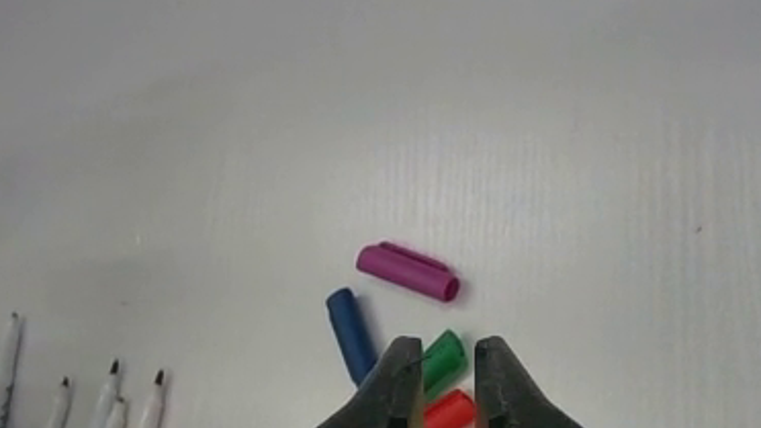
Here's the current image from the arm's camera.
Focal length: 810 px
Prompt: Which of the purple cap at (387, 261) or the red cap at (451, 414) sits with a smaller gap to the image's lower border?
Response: The red cap

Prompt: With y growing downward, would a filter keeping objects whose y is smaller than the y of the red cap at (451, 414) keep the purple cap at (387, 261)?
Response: Yes

